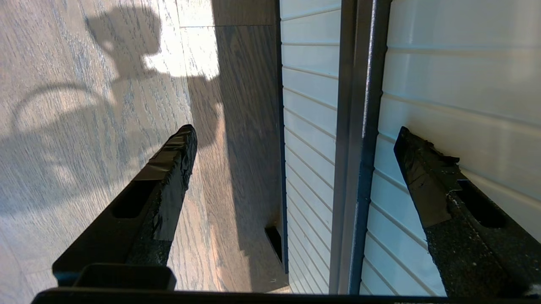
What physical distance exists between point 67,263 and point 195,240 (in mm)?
410

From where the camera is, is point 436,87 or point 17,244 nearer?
point 436,87

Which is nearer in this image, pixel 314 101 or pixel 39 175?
pixel 314 101

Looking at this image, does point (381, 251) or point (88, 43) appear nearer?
point (381, 251)

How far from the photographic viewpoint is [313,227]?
0.272 m

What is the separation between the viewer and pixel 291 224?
336 mm

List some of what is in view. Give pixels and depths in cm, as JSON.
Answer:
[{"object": "handle bar", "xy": [359, 126], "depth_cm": 15.0}]

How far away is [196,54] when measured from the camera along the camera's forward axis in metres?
0.354

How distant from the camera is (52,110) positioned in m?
0.324

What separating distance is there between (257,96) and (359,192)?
0.888ft

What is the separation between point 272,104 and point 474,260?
0.355m

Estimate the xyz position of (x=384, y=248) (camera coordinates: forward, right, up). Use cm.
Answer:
(16.1, 6.7, -5.7)

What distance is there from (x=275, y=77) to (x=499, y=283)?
0.365 metres

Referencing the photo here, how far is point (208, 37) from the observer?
35.2 cm

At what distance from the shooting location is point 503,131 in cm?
8.9

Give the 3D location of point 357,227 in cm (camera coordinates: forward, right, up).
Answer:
(17.3, 5.5, -4.8)

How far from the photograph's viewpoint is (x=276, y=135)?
16.98 inches

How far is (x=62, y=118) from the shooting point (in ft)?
1.083
